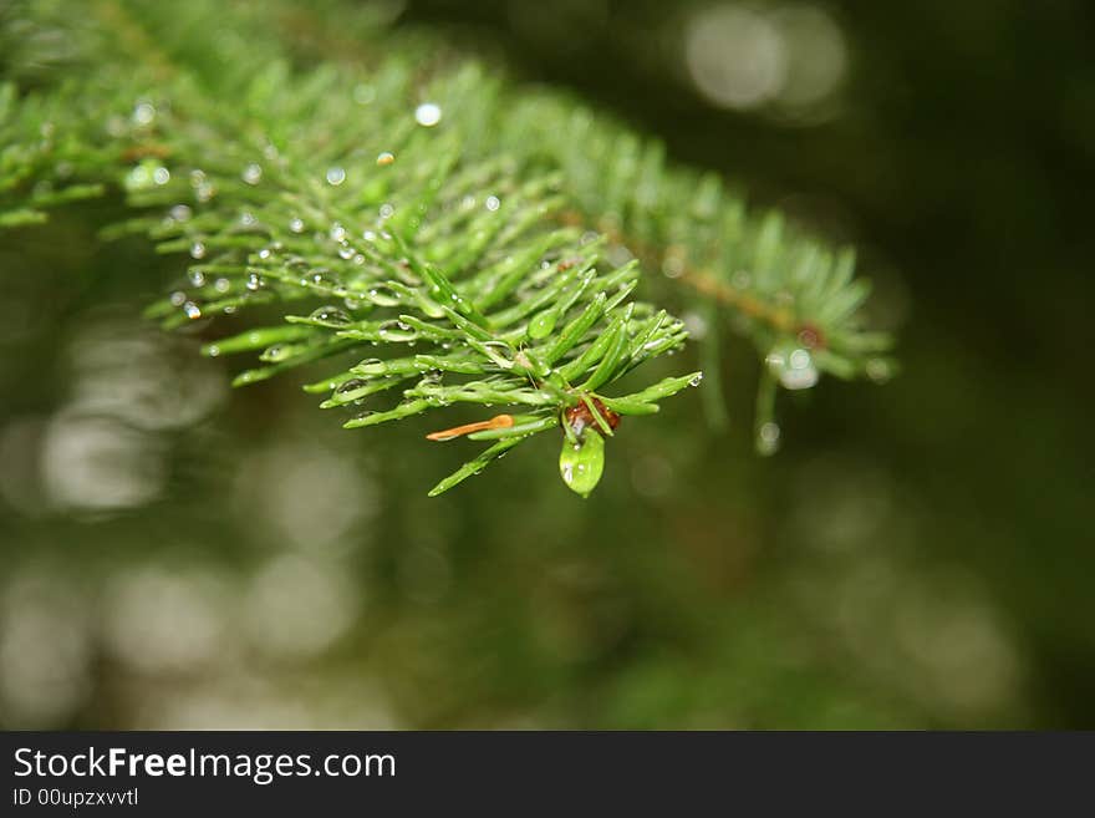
Input: i need the depth for the orange needle located at (472, 427)
Output: Depth: 169mm.
Input: How long would a straight line from point (479, 345) to the orange needle located at (472, 427) be?
Output: I get 15mm.
Input: For this photo, is point (479, 345) or point (72, 158) closer to the camera?
Output: Point (479, 345), it seems.
Input: What depth does the camera see point (356, 199) at?
Output: That's 189mm.
